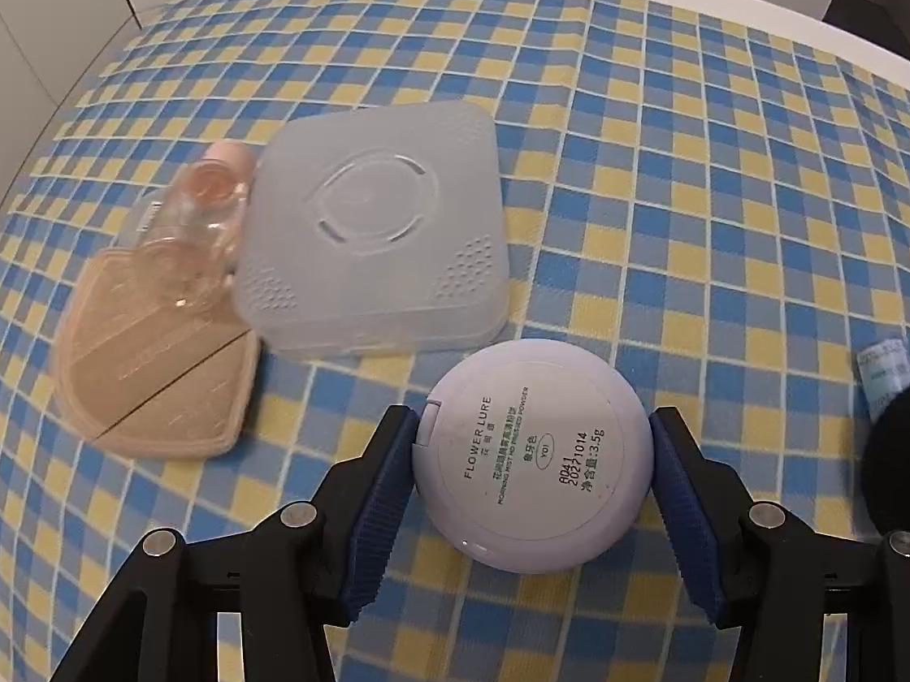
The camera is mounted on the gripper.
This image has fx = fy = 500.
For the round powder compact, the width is 5.5 cm.
